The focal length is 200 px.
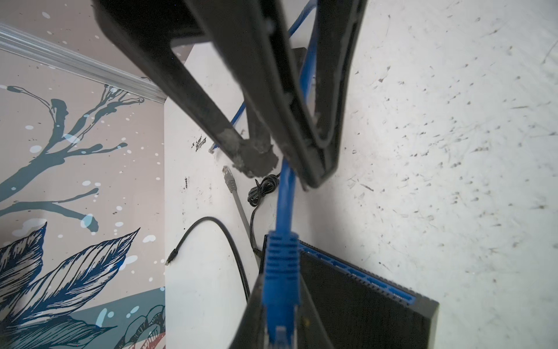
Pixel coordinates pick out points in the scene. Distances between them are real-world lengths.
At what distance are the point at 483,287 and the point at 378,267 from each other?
0.186 feet

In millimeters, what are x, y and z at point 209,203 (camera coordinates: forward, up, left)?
(354, -56, 124)

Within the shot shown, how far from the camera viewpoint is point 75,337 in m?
0.369

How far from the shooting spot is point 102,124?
549 mm

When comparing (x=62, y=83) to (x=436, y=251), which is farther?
(x=62, y=83)

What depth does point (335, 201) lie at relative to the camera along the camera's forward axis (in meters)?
0.183

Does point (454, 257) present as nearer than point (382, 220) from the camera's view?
Yes

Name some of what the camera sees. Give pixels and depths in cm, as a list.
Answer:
- blue plug [280,272]: 6.8 cm

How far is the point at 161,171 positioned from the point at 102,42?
0.353 meters

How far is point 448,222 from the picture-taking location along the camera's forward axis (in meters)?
0.126

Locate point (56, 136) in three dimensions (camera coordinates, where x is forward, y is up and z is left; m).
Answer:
(0.473, 0.076, 0.535)

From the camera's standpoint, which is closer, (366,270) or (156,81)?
(156,81)

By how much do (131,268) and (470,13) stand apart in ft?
2.164

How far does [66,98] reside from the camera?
1.689 ft

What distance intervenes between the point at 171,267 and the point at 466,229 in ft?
1.651

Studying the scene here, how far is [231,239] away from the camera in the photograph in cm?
28.6

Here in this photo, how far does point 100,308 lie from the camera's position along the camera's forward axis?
1.328ft

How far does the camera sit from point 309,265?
0.541ft
